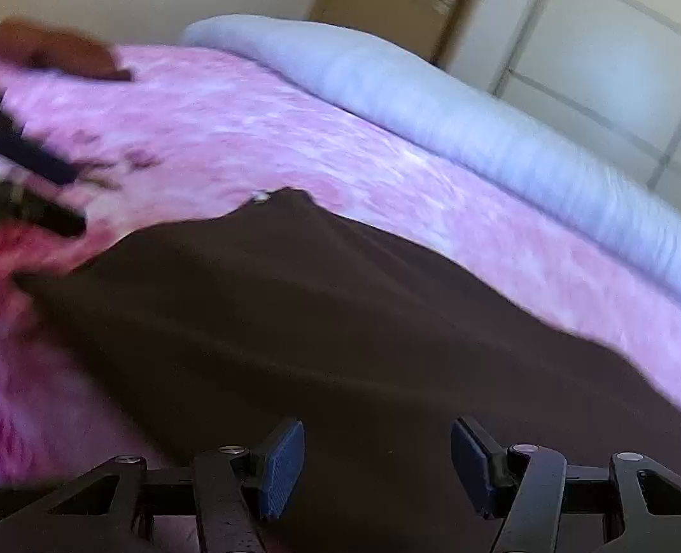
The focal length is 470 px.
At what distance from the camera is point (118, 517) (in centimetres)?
6.3

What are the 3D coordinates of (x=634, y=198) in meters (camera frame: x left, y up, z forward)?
(-0.515, 0.147, 0.703)

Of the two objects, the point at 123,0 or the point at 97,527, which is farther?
the point at 123,0

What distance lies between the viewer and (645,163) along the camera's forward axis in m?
1.483

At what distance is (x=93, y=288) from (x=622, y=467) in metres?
0.254

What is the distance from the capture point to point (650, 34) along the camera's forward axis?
1.289 meters

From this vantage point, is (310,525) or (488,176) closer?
(310,525)

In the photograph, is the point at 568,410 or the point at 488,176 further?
the point at 488,176

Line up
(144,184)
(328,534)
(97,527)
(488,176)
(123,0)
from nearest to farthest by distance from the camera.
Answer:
(97,527) < (328,534) < (144,184) < (488,176) < (123,0)

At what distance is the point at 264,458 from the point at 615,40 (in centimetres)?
190.2

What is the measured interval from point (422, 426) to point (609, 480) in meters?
0.156

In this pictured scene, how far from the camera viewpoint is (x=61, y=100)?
1.619 feet

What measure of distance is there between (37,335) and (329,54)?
867mm

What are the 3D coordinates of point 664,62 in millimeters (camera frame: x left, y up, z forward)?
(-1173, 824, 1293)

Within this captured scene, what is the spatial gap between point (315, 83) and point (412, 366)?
78.2 cm

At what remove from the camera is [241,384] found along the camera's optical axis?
0.707 ft

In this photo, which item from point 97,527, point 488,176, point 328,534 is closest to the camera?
point 97,527

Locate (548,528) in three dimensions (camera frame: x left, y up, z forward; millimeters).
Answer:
(-32, -39, 59)

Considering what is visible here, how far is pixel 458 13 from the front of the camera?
168.7 centimetres

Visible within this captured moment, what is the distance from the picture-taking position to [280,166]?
20.42 inches

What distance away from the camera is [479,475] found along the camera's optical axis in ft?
0.309

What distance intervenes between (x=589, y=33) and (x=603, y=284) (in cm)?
141.8

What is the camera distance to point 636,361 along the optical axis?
1.309ft
